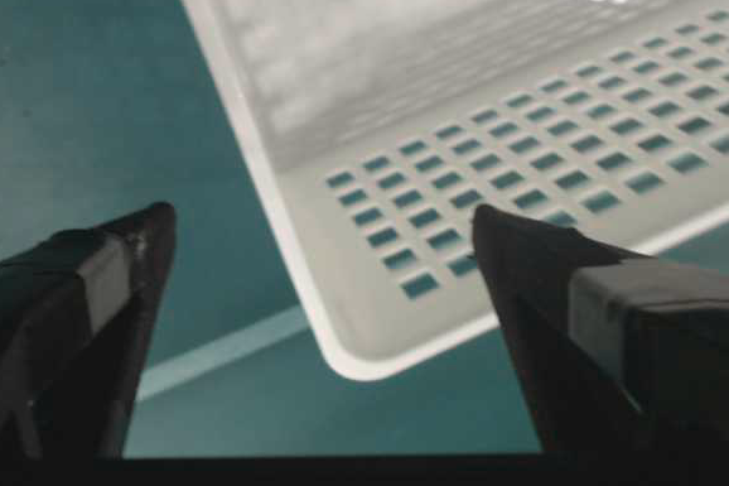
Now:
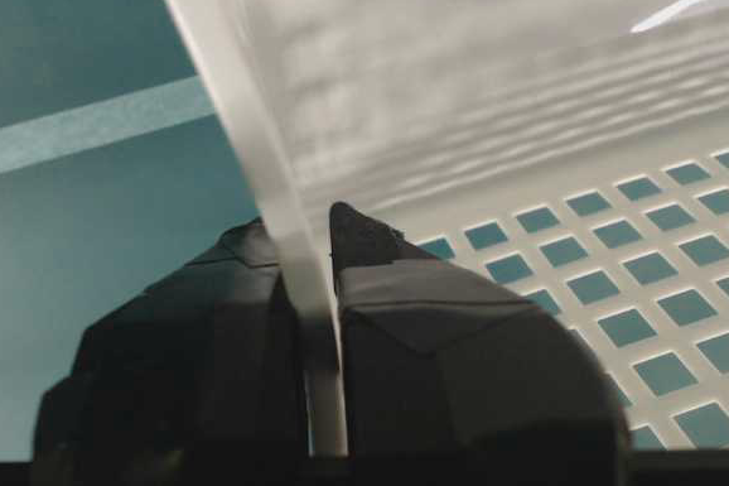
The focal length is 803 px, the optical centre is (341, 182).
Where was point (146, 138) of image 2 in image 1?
[268, 348]
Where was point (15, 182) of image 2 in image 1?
[190, 384]
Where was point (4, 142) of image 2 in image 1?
[184, 360]
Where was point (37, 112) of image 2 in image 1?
[204, 341]
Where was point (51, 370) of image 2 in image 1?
out of view
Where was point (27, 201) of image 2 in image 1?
[197, 394]
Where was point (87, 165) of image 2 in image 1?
[233, 369]
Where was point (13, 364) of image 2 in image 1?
out of view
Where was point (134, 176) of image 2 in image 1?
[260, 372]
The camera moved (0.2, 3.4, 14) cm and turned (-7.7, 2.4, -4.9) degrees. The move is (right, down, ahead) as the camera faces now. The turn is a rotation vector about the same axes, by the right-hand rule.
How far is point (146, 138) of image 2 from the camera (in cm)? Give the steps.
Match in image 1: (268, 348)
Lens distortion: small
Without the rotation = (268, 348) rotated by (7.7, -2.4, 4.9) degrees = (226, 230)
Disparity in y = 230 − 138 = 92 px
Pixels from centre = 230 − 182 = 48 px
Depth = (focal length × move down − pixels from centre × move ahead) / disparity = (803 × 3.4 − 48 × 14) / 92 = (2730.2 − 672) / 92 = 2058.2 / 92 = 22.4 cm
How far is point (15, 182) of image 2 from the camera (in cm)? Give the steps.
Match in image 1: (190, 384)
Lens distortion: small
Without the rotation = (190, 384) rotated by (7.7, -2.4, 4.9) degrees = (147, 259)
Disparity in x = 147 − 15 = 132 px
Pixels from centre = 147 − 341 = -194 px
Depth = (focal length × move right − pixels from centre × move ahead) / disparity = (803 × 0.2 − (-194) × 14) / 132 = (160.6 − (-2716)) / 132 = 2876.6 / 132 = 21.8 cm
